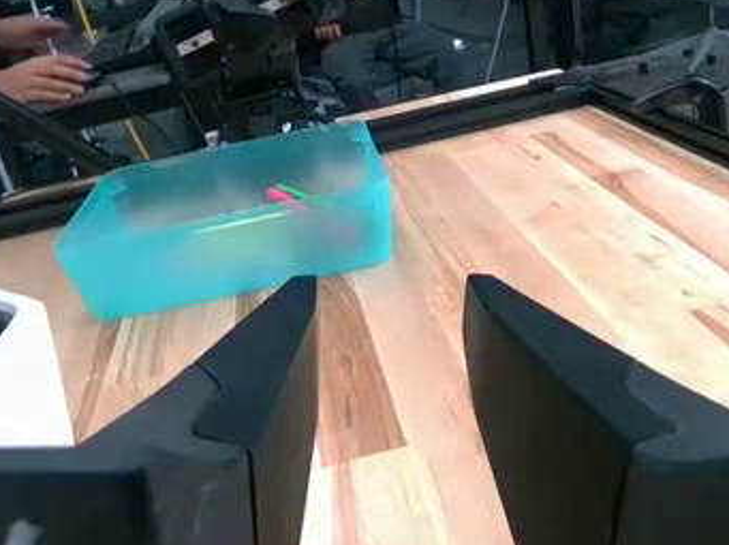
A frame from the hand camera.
Left of the end effector or right of it, where's the teal tray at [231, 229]? Answer in a sentence. -> From the hand's current position, the teal tray is to the left.
If the end effector travels 10 cm straight along where it's pointed, does it stop short of the teal tray? -> Yep
